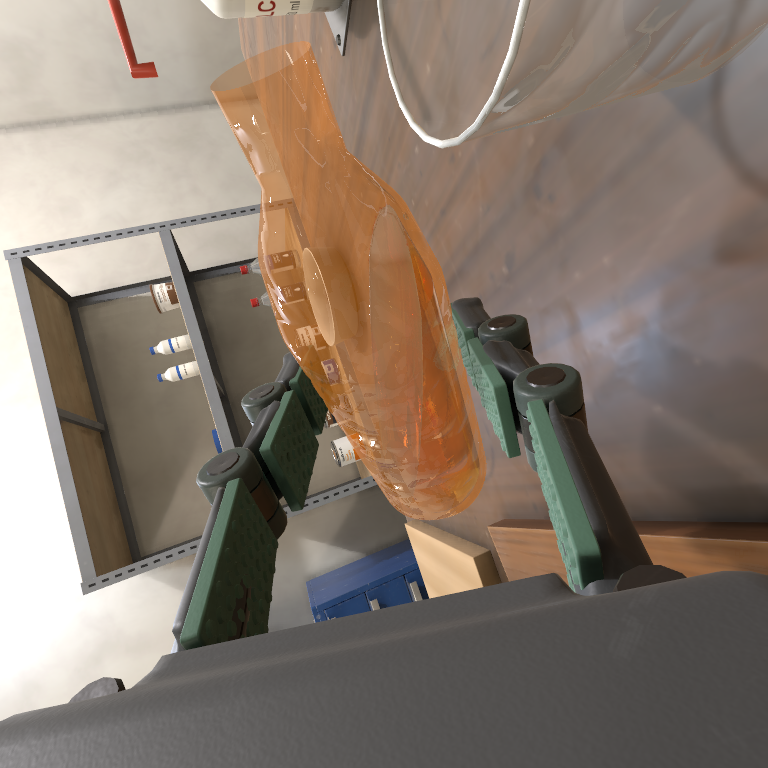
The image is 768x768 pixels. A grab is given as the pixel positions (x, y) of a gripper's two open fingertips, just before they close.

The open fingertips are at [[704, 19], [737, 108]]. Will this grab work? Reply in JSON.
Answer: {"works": true}

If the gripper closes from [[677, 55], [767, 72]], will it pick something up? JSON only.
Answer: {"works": true}

